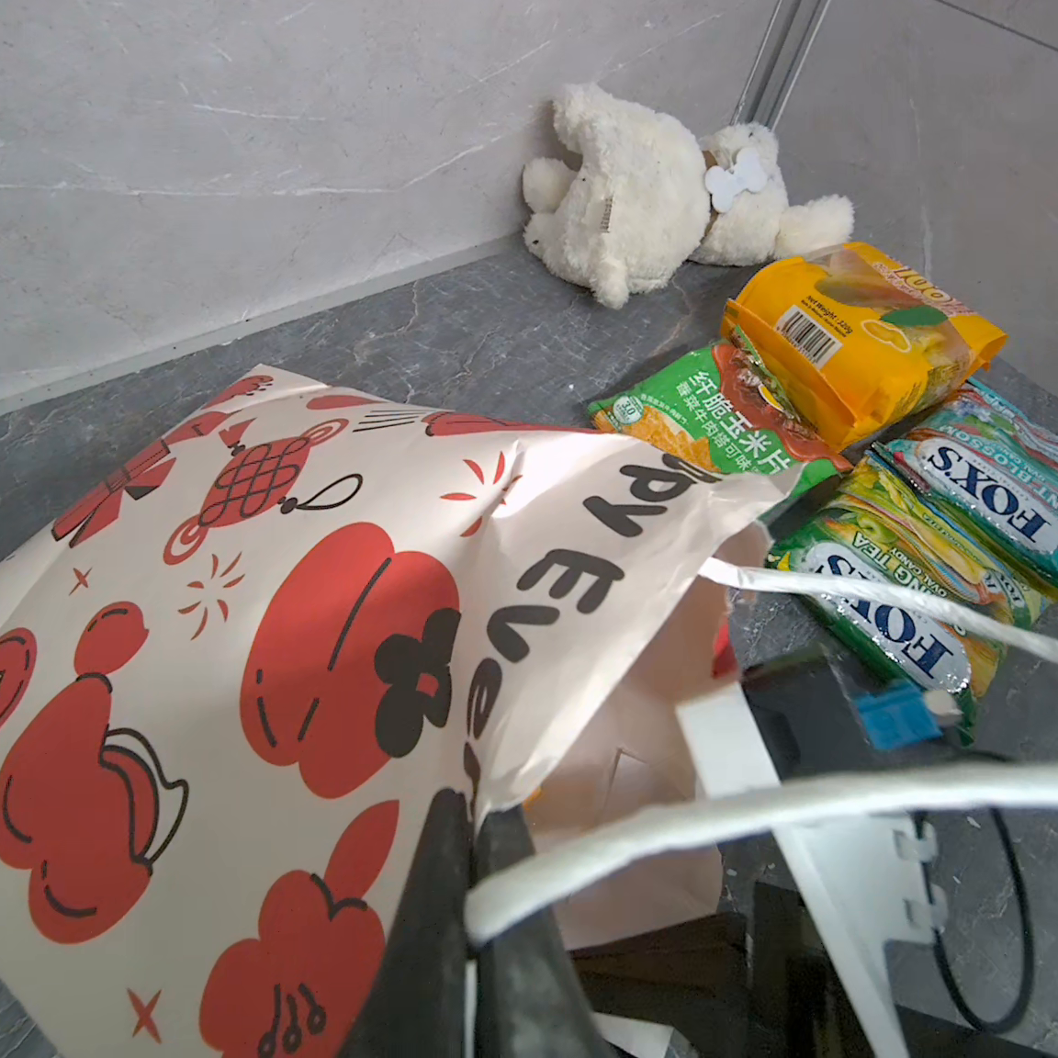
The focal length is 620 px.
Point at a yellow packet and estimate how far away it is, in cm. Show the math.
Pixel: (859, 336)
Edge pixels: (792, 259), (929, 403)
Apparent size = √((929 − 792)² + (403 − 259)²) = 199 px
True size ≈ 14.0 cm
Distance = focal length × true size / apparent size = 620 × 14.0 / 199 = 43.6 cm
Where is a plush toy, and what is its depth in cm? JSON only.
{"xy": [663, 198], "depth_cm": 48.4}
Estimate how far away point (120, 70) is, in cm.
35.4
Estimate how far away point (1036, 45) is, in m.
0.50
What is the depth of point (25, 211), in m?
0.37
